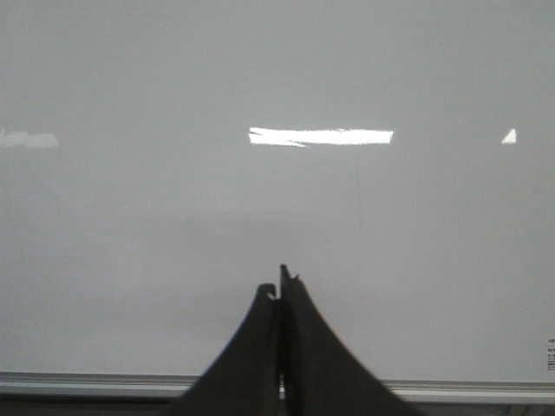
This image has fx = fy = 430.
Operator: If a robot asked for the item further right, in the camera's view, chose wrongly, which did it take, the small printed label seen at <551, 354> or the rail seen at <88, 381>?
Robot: the rail
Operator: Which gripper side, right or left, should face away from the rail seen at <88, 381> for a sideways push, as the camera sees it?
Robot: right
